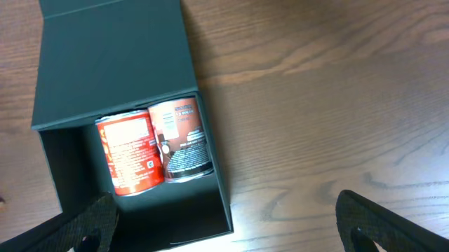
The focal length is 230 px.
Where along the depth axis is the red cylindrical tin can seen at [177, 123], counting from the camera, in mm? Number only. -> 278
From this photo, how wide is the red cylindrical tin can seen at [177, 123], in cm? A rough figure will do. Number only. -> 6
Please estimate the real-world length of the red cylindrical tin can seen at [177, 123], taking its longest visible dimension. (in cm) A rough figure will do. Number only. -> 10
